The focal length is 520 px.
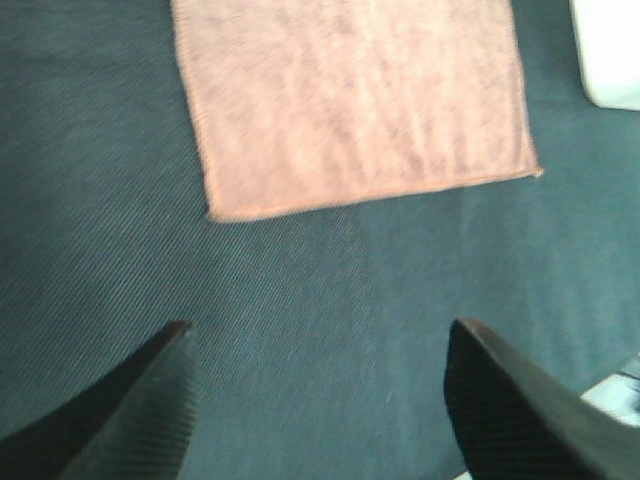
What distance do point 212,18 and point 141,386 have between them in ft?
0.783

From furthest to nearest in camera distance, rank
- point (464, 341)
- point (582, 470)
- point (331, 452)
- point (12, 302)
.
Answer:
point (331, 452) > point (12, 302) > point (464, 341) > point (582, 470)

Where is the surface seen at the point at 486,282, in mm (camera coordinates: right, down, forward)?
(135, 34, 421)

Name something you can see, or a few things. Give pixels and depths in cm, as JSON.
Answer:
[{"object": "towel", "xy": [357, 96], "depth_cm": 34.2}]

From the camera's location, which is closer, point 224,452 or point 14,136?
point 14,136

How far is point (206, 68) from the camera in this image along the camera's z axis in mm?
272

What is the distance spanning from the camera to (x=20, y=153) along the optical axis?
21.4 cm

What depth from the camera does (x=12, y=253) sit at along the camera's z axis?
0.689ft

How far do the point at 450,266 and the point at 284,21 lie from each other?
21.0cm

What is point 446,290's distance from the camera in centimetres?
38.7

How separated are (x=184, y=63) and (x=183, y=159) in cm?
5.0

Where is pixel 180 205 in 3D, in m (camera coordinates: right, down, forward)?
(-0.069, -0.017, 0.257)

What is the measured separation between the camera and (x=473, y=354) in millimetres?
104

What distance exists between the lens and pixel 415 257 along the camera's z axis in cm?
36.7

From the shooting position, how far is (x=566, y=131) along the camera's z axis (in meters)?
0.533

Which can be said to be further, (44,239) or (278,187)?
(278,187)

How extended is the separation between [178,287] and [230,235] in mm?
39

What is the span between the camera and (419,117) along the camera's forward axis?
15.03 inches
